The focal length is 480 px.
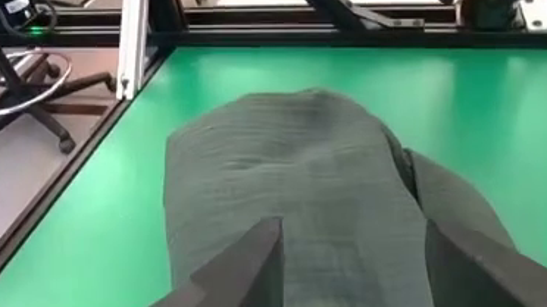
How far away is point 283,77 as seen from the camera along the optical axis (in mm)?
500

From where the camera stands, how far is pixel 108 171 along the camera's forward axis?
428mm

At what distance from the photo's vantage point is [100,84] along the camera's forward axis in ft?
7.244

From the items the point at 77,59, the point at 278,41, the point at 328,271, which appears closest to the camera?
the point at 328,271

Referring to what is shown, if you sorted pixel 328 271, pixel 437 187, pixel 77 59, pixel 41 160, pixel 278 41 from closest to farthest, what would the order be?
pixel 328 271
pixel 437 187
pixel 278 41
pixel 41 160
pixel 77 59

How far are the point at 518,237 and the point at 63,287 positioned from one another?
31.1 centimetres

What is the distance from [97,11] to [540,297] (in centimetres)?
67.2

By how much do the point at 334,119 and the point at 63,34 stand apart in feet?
1.531

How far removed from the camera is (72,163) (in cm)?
44.7

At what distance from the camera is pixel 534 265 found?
76 mm

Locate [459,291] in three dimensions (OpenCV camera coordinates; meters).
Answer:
(0.034, 0.025, 0.084)

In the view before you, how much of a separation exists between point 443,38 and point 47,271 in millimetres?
418

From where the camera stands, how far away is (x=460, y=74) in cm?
45.5

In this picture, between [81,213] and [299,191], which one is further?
[81,213]

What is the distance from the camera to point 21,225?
393mm

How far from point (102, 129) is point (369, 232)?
0.327 m

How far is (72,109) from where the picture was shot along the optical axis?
81.63 inches

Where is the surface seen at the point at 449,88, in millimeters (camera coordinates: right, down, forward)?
(165, -61, 439)

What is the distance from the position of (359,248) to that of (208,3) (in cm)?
45.3

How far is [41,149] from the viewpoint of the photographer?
1904 mm

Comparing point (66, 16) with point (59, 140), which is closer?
point (66, 16)

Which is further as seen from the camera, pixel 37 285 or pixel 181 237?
pixel 37 285

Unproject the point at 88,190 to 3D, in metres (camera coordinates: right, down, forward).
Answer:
(-0.154, 0.031, 0.412)
